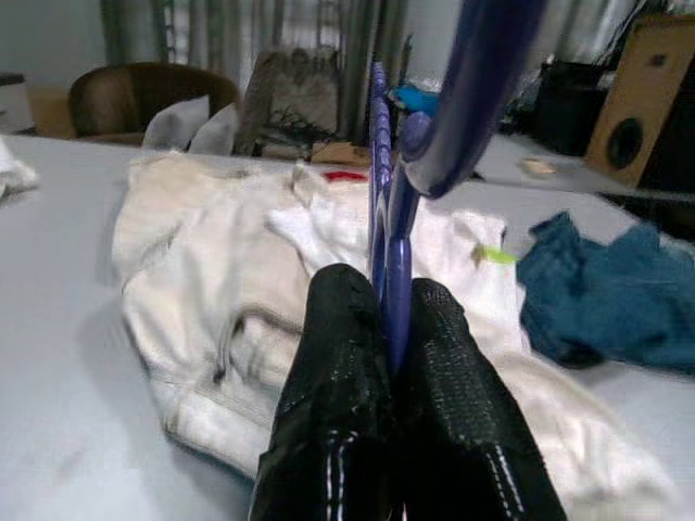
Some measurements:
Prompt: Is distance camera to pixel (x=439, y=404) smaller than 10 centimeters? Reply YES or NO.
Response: YES

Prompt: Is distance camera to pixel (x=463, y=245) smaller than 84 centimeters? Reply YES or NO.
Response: YES

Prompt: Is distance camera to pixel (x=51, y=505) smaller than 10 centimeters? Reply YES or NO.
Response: NO

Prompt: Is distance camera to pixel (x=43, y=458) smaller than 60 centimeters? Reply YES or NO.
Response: YES

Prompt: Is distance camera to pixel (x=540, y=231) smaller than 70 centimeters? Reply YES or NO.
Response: YES

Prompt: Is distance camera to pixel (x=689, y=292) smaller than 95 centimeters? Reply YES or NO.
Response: YES

